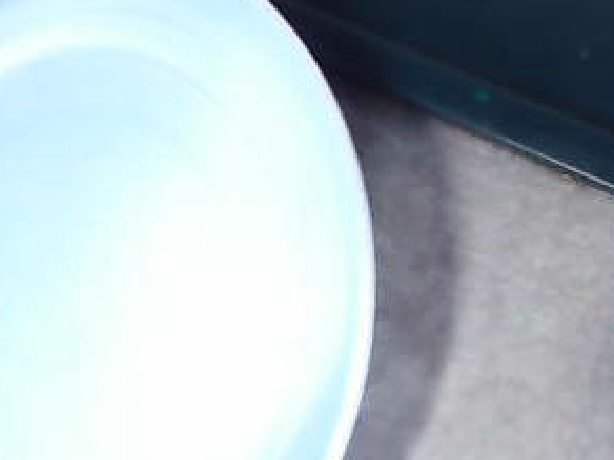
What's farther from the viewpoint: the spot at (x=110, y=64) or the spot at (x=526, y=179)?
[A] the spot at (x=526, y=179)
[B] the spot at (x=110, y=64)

[B]

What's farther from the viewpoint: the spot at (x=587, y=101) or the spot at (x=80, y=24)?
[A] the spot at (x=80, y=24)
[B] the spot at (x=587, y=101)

[A]

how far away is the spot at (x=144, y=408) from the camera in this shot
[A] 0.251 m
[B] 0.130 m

[A]

